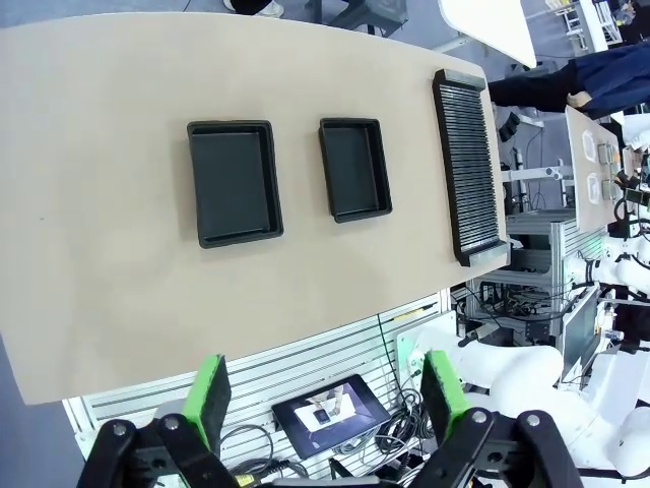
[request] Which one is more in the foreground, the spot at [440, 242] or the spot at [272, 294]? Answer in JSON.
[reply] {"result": "spot at [272, 294]"}
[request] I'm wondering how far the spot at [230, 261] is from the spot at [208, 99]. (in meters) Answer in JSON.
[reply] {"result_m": 0.267}
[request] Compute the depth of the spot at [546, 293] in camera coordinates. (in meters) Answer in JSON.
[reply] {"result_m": 2.237}
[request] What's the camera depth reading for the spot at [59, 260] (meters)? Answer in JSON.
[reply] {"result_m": 0.430}
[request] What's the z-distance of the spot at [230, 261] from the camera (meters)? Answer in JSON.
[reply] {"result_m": 0.573}
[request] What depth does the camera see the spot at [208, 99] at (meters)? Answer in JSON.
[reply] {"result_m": 0.537}
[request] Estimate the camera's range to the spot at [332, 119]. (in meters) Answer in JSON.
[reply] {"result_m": 0.626}
